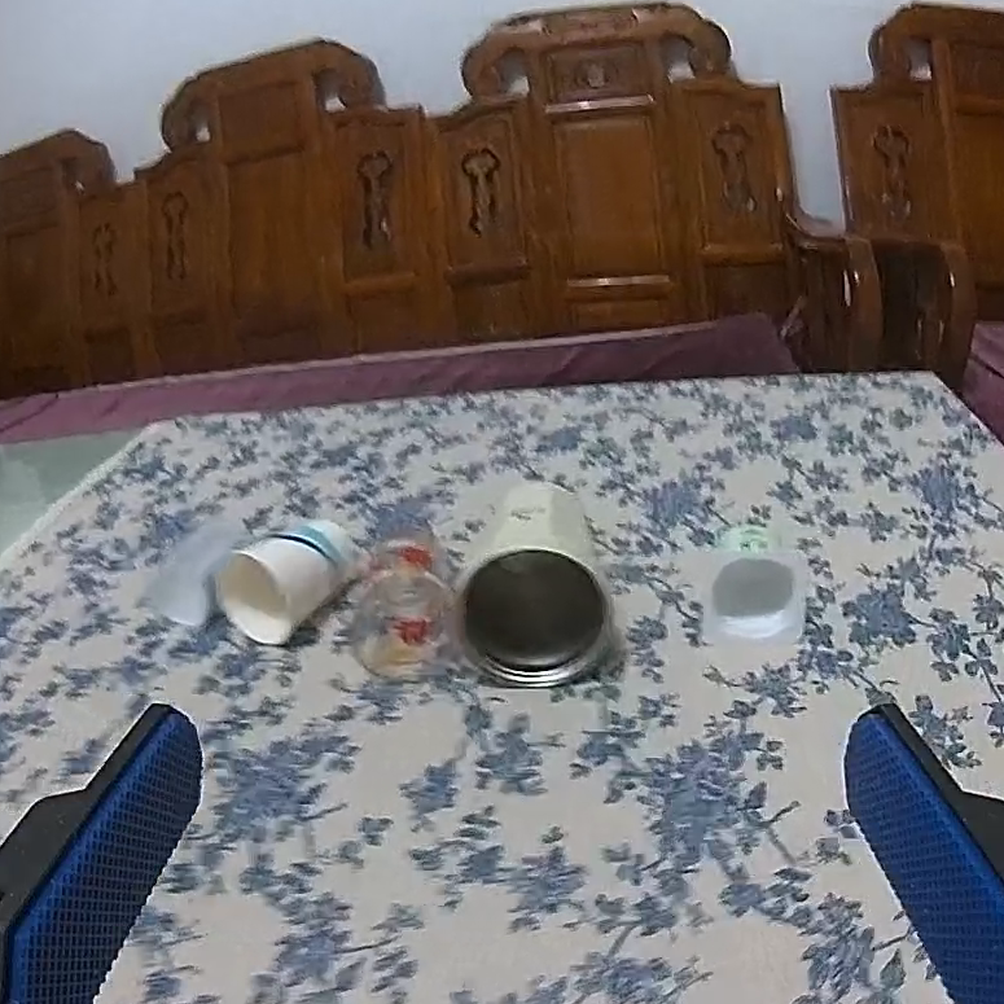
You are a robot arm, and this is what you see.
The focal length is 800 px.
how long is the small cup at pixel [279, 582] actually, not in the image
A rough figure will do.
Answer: I'd guess 0.10 m.
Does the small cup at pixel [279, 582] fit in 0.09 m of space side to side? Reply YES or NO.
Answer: YES
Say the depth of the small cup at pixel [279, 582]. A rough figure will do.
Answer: That's 0.50 m.
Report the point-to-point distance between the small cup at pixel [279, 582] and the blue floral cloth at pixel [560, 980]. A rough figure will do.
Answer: Around 0.31 m, point to point.
